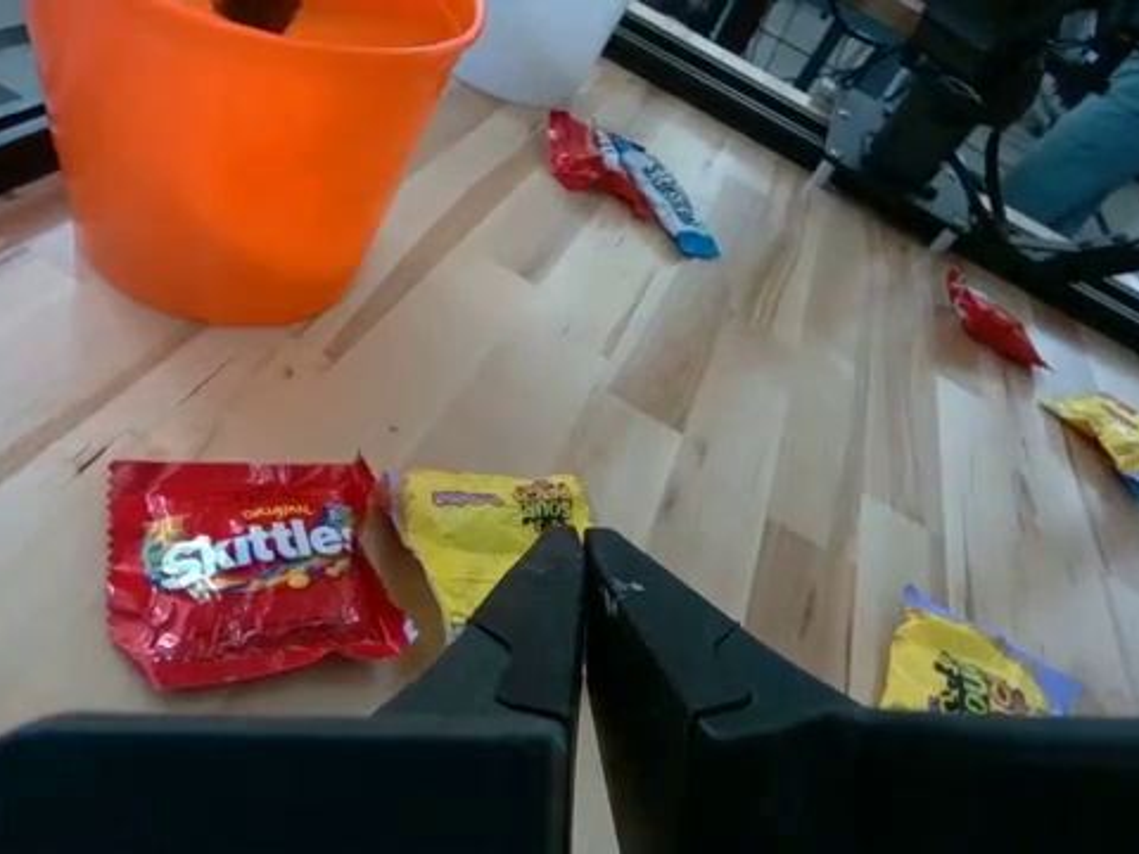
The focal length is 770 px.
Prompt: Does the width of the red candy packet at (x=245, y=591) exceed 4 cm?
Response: Yep.

